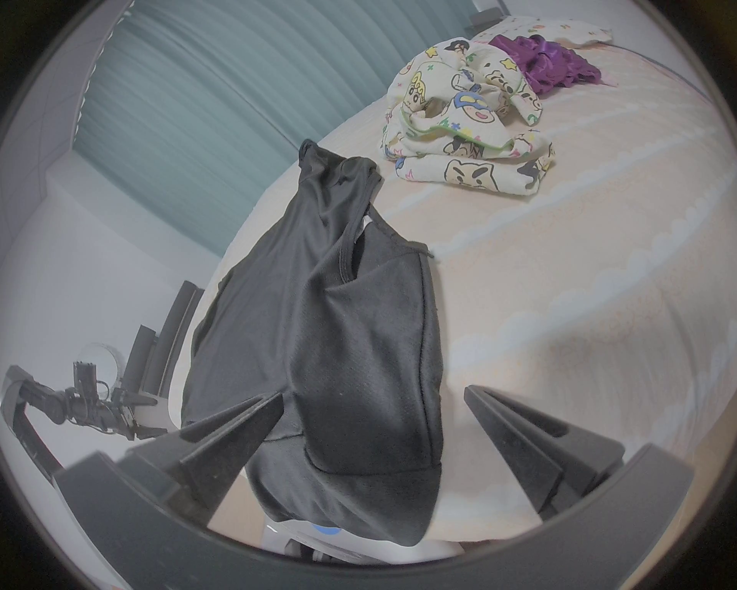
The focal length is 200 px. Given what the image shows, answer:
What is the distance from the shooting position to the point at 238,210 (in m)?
1.66

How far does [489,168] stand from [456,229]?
54 mm

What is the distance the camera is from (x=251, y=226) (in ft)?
2.31

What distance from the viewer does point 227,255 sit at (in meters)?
0.76

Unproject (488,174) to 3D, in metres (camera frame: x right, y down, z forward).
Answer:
(0.088, -0.088, 0.118)

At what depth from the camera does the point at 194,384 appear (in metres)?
0.30

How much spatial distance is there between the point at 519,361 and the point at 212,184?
224.7 cm

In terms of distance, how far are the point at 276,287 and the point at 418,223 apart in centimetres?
19.1

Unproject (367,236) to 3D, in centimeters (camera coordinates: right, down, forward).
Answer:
(0.0, -5.7, 18.4)

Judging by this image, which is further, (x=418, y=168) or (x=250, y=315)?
(x=250, y=315)

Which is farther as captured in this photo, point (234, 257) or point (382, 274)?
point (234, 257)

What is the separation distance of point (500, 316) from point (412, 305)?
50 mm

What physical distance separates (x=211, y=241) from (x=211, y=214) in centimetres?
39.9

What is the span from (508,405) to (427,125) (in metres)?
0.21

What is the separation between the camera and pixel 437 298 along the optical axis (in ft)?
0.39

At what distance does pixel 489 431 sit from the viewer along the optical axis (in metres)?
0.06

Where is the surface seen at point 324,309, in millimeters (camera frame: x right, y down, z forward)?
(-32, 10, 145)

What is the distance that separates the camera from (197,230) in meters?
1.73

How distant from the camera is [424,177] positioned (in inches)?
6.85

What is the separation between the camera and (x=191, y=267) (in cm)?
173.4

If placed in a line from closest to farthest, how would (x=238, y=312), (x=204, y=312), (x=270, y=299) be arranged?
(x=270, y=299) < (x=238, y=312) < (x=204, y=312)

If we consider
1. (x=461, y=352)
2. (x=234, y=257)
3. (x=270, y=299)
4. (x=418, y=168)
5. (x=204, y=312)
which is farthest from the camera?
(x=234, y=257)

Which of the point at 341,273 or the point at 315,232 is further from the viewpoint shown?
the point at 315,232
